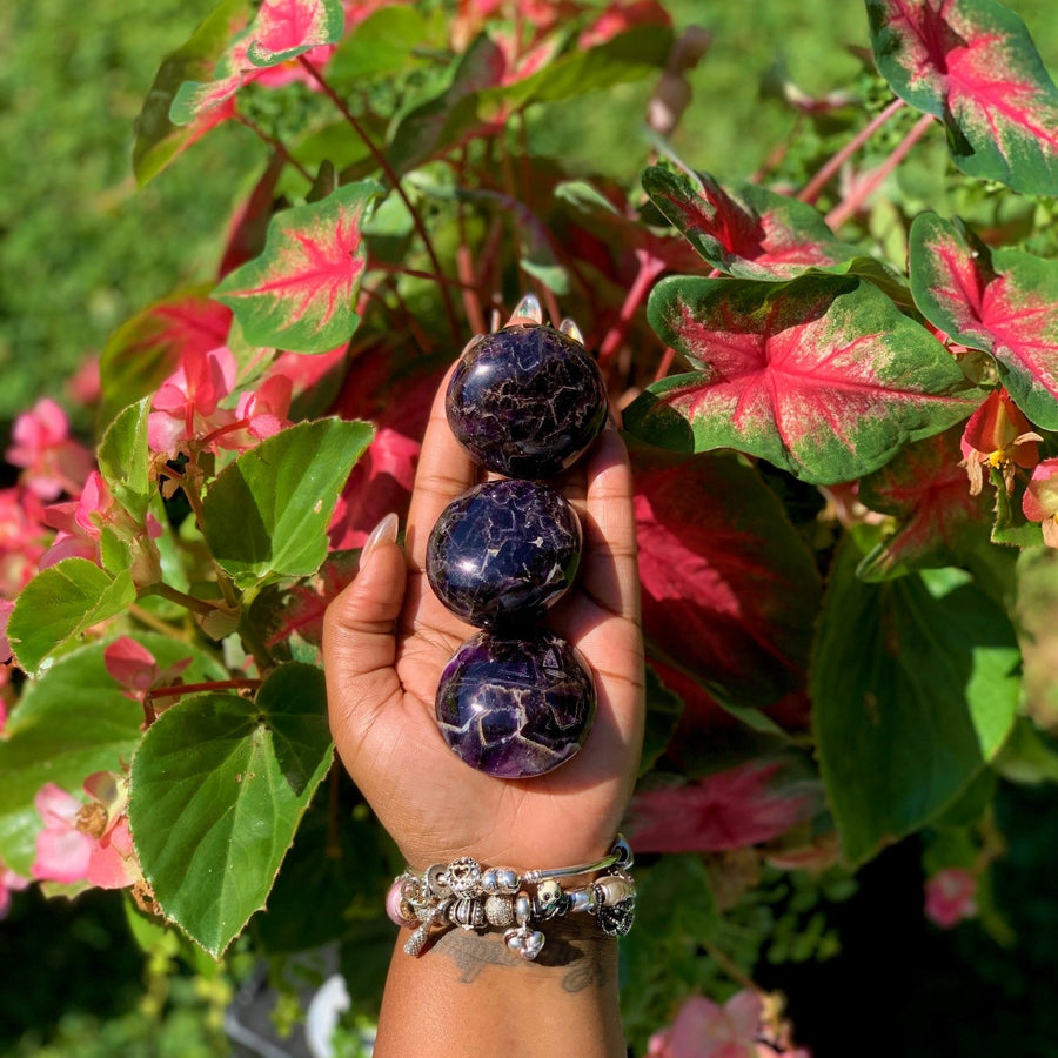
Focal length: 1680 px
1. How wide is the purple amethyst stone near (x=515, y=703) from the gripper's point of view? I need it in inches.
1.7 in
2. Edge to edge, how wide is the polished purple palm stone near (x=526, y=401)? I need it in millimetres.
42 mm
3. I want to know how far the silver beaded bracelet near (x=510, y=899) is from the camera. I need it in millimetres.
450 mm
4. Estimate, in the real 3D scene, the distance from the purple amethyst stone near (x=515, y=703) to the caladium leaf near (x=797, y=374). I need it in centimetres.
11.8 cm
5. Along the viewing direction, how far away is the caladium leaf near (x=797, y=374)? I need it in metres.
0.457 m
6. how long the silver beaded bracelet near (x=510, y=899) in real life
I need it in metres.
0.067 m
